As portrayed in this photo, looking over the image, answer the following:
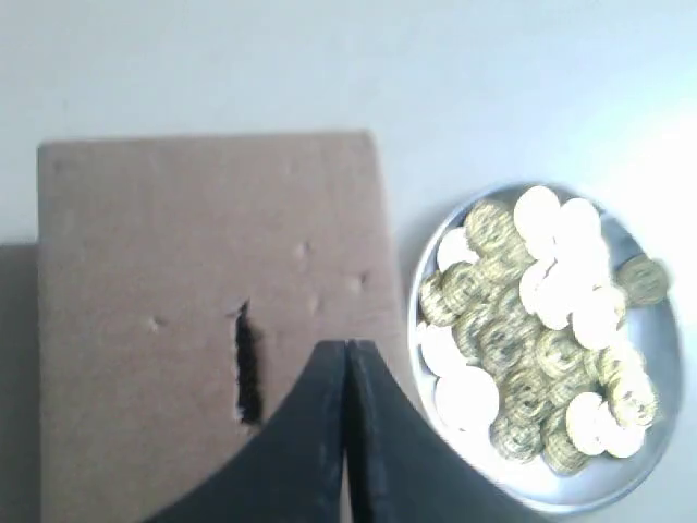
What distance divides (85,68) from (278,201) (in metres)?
0.181

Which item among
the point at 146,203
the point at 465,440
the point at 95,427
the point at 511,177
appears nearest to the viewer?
the point at 95,427

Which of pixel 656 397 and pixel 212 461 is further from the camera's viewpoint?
pixel 656 397

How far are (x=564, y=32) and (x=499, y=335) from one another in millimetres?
250

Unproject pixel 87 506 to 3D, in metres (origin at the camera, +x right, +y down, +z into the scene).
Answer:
(-0.084, 0.088, 0.177)

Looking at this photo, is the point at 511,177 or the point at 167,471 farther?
the point at 511,177

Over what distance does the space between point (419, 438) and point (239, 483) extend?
27mm

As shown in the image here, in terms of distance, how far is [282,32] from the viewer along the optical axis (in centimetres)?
35.8

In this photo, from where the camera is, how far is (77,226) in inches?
7.71

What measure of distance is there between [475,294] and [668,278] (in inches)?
5.81

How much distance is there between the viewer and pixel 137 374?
7.48 inches

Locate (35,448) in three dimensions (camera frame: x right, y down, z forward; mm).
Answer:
(-152, 103, 264)

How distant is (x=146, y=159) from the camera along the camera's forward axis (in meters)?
0.208

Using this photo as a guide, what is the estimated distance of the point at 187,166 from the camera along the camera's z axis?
0.211m

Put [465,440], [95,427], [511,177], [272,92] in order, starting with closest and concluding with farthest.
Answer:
[95,427] → [465,440] → [272,92] → [511,177]

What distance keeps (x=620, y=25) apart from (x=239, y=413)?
17.03 inches

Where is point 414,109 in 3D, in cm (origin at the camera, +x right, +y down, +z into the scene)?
(4.7, -8.9, 37.2)

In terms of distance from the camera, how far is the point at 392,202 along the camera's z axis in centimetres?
35.1

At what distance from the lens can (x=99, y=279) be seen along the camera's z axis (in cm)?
19.4

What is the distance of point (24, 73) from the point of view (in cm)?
30.7

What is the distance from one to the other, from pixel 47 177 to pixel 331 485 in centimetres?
17.7

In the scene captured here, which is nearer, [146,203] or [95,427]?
[95,427]

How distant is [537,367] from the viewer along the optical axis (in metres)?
0.344
